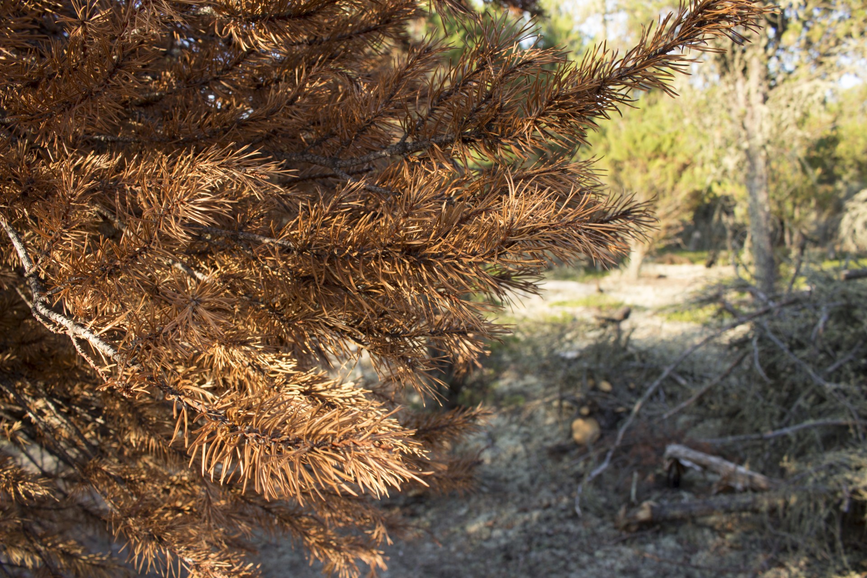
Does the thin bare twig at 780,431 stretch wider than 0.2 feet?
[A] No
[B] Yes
A
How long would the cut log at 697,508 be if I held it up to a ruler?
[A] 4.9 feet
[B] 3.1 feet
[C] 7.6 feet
B
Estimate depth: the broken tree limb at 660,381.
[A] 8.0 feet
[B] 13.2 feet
B
